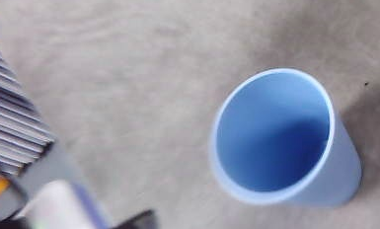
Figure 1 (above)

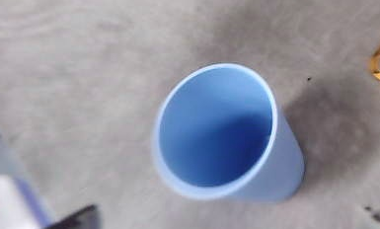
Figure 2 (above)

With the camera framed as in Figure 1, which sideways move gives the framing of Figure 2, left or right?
Right

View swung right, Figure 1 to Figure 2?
Yes

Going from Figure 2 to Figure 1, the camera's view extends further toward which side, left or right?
Left

